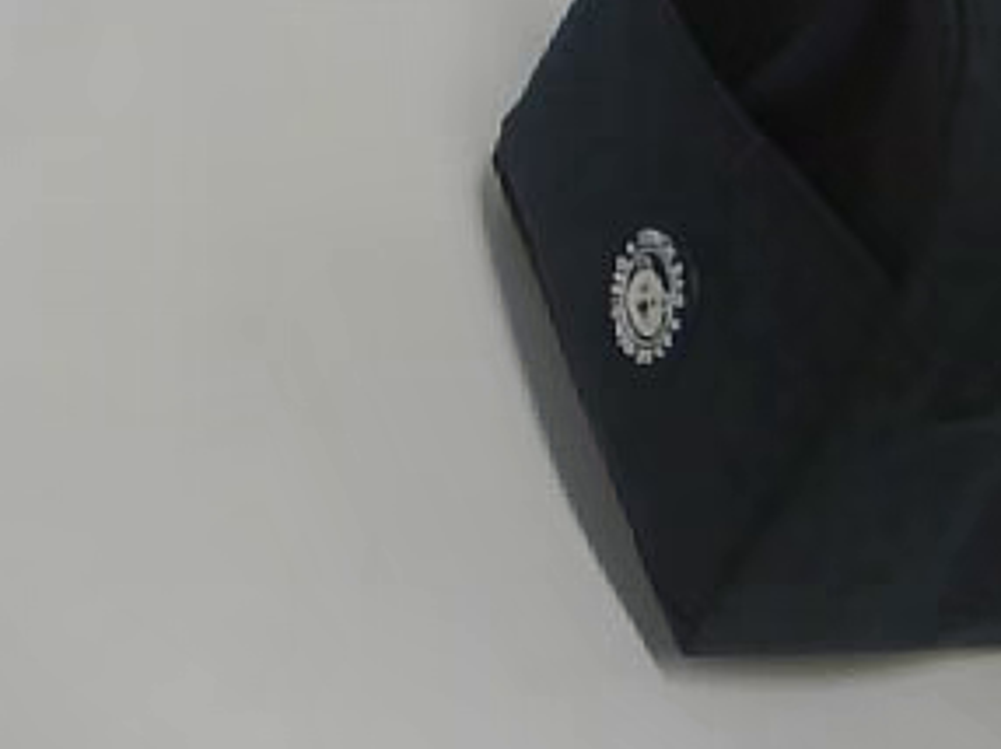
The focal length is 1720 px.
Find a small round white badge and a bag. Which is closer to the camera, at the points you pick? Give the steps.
Small round white badge: at (652, 302), depth ~ 43.9 cm
Bag: at (915, 201), depth ~ 35.9 cm
Comparison: 35.9 < 43.9
Closer: bag
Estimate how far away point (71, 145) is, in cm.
59.7
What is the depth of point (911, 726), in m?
0.415
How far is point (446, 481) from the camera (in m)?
0.477
